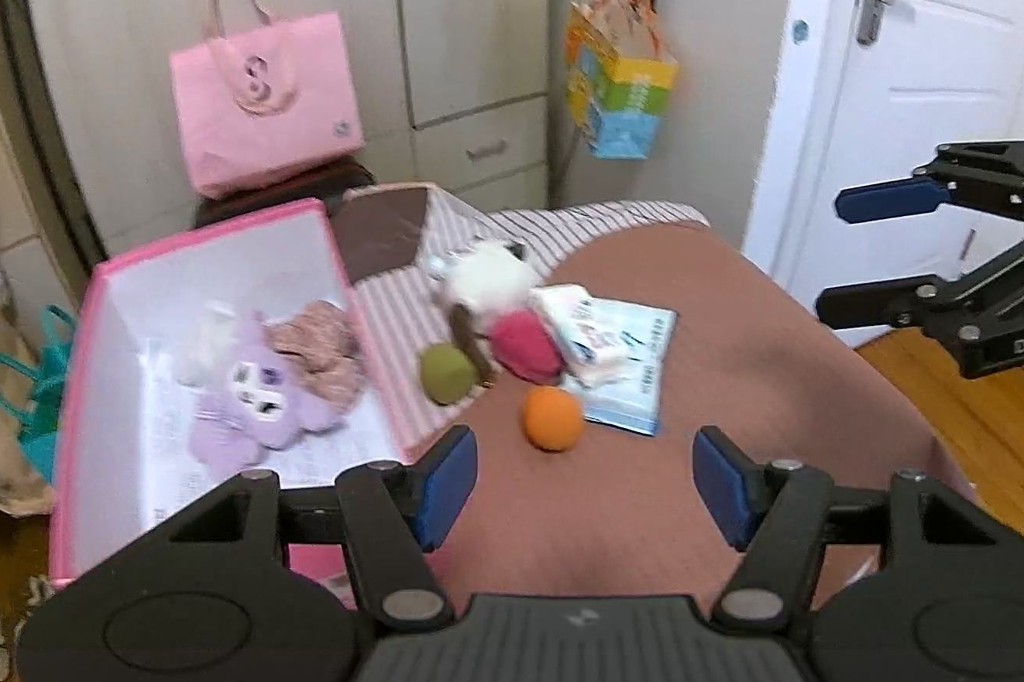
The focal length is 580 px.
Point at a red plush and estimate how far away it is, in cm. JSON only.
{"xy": [525, 345], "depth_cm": 42.2}
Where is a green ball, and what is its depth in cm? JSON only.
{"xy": [446, 371], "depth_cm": 39.4}
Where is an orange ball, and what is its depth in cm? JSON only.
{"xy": [552, 417], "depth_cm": 37.3}
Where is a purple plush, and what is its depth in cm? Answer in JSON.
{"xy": [251, 402], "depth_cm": 34.8}
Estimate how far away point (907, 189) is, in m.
0.231
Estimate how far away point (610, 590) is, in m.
0.307
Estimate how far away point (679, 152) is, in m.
0.992
